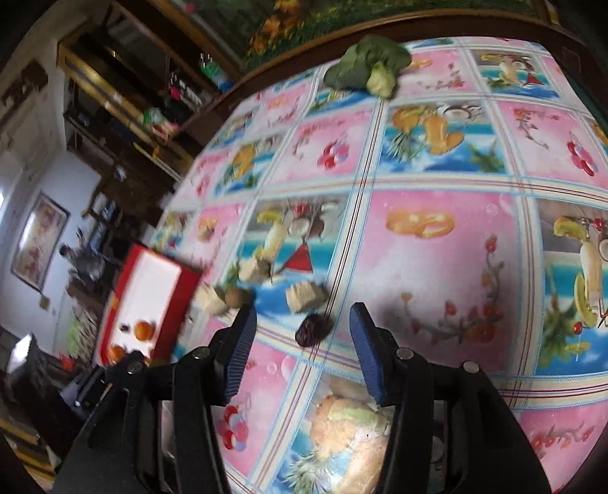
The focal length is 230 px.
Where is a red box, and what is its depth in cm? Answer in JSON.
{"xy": [150, 292], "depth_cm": 33.2}
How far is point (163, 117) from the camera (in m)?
1.450
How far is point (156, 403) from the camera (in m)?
0.059
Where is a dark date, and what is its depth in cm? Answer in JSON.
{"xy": [312, 330], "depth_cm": 15.1}
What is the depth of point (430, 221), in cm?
15.3
